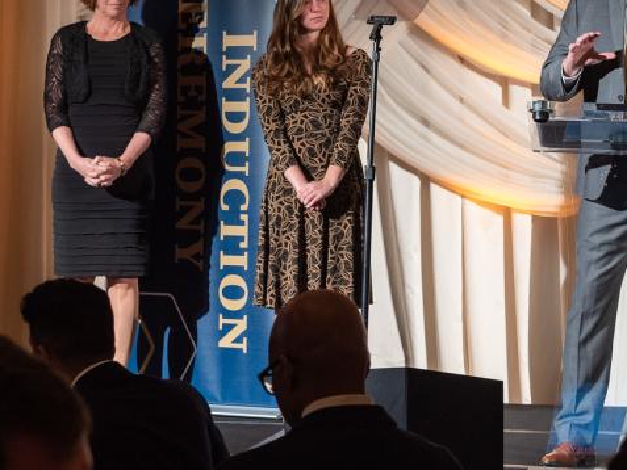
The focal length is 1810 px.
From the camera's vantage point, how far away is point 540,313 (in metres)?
8.21

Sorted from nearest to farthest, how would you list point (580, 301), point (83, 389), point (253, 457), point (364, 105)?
point (253, 457) → point (83, 389) → point (580, 301) → point (364, 105)

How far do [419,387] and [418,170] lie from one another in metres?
3.22

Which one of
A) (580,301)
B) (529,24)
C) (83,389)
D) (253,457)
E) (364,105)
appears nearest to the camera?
(253,457)

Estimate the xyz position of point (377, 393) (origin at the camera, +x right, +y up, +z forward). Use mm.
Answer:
(192, -473, 5408)

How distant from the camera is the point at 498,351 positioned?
828cm

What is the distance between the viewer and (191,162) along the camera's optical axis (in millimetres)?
7532

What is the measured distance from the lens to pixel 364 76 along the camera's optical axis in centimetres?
693

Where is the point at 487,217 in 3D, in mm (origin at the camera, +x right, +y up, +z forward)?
(798, 82, 8307)

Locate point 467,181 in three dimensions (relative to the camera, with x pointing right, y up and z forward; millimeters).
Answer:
(696, 241, 8173)

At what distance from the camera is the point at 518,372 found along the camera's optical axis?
8.20 metres

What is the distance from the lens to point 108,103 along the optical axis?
7.21 meters

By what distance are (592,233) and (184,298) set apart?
2.30 metres

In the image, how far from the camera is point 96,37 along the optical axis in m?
7.29

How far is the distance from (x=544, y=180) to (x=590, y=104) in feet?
9.69

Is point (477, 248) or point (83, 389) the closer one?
point (83, 389)

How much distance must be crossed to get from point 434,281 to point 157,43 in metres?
1.87

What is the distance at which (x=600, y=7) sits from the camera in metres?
5.92

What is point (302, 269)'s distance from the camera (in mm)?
6969

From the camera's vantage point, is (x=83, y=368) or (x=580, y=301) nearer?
(x=83, y=368)

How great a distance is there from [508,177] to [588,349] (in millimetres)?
2484

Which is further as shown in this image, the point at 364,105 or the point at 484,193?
the point at 484,193

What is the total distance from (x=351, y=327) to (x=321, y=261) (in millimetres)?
3682
